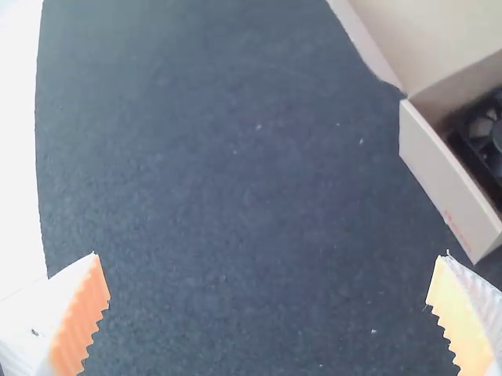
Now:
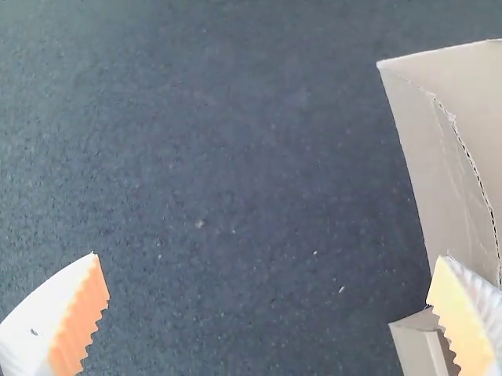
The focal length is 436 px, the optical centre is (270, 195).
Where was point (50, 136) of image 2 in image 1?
[141, 109]
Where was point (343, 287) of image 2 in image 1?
[361, 140]
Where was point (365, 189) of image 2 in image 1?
[361, 84]
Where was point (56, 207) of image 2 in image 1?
[153, 147]
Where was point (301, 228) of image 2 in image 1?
[325, 113]
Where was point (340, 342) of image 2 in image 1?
[370, 175]
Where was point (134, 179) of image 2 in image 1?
[209, 115]
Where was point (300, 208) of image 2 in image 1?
[322, 103]
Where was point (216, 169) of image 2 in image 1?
[263, 95]
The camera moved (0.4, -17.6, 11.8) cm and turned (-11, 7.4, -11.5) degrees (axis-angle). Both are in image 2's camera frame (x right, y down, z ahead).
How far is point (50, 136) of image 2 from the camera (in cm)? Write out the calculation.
Match in image 1: (141, 109)
Lens distortion: too large to triangulate
Depth: about 31.6 cm
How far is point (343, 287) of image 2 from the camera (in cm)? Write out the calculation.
Match in image 1: (361, 140)
Lens distortion: small
With the camera's turn undone = (361, 140) rotated by (11, -7.4, 11.5) degrees = (324, 69)
Disparity in y = 69 - 287 = -218 px
Pixels from centre = 69 - 195 = -126 px
Depth = (focal length * move down - pixels from centre * move ahead) / disparity = (436 * (-17.6) - (-126) * 11.8) / (-218) = (-7673.6 - (-1486.8)) / (-218) = -6186.8 / (-218) = 28.4 cm
